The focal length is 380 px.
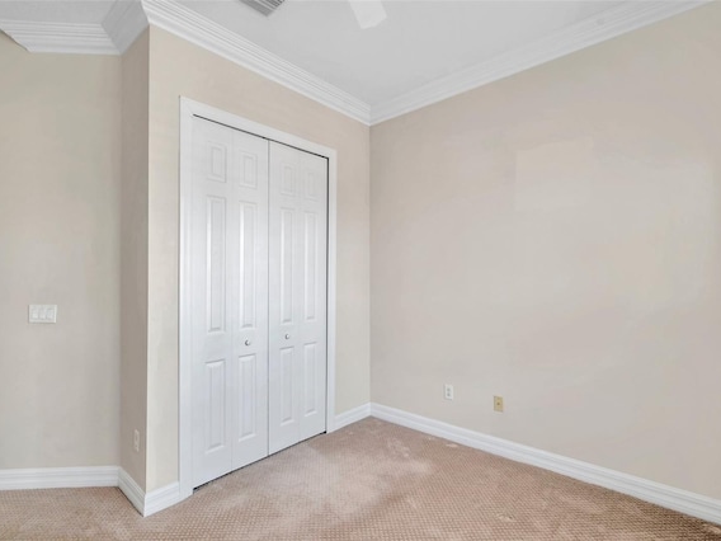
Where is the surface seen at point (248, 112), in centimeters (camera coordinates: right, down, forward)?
(-74, -105, 254)

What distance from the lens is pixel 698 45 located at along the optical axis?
1917mm

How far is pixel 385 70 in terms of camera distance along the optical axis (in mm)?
2764

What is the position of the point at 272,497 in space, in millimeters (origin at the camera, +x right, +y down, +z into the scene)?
(-502, 1296, 2175)

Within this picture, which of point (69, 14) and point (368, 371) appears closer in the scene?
point (69, 14)

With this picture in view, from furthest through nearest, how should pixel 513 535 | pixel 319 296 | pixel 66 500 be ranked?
pixel 319 296, pixel 66 500, pixel 513 535

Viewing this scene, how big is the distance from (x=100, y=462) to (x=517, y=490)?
2497 millimetres

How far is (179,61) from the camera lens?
2.20 meters

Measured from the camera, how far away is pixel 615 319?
2.17m

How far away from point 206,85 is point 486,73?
1.88 metres

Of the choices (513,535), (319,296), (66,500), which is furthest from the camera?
(319,296)

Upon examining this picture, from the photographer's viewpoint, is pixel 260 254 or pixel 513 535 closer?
pixel 513 535

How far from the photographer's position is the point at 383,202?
3.34 meters

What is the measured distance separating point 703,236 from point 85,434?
12.0 ft

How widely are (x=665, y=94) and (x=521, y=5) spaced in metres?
0.93

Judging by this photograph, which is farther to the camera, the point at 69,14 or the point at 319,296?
the point at 319,296

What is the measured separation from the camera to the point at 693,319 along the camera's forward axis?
1.94 m

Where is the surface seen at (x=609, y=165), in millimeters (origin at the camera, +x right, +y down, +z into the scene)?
(1471, -617, 2187)

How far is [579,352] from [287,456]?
2059 millimetres

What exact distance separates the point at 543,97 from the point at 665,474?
2327mm

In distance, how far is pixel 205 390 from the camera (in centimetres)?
230

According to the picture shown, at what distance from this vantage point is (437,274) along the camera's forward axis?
9.77ft

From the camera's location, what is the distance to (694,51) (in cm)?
193
